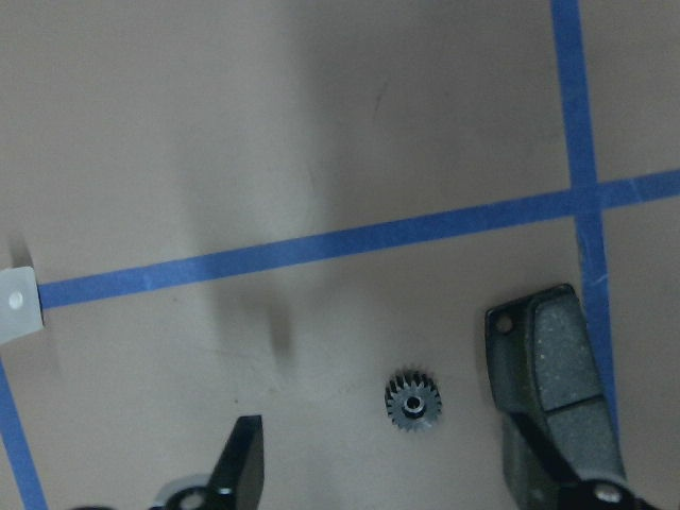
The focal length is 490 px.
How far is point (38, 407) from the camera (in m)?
0.203
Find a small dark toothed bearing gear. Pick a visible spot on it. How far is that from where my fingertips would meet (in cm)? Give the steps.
Where the fingertips would meet: pixel (380, 433), depth ≈ 16.0 cm
Small dark toothed bearing gear: pixel (411, 393), depth ≈ 19.8 cm
Forward = object depth − fingertip depth = 19.8 − 16.0 = 3.8 cm
Right of the fingertips ≈ 1.5 cm
Down from the fingertips ≈ -0.2 cm
Total distance = √(forward² + right² + down²) = √(3.8² + 1.5² + (-0.2)²) = 4.1 cm
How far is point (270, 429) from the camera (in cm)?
20.5
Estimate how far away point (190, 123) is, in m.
0.184
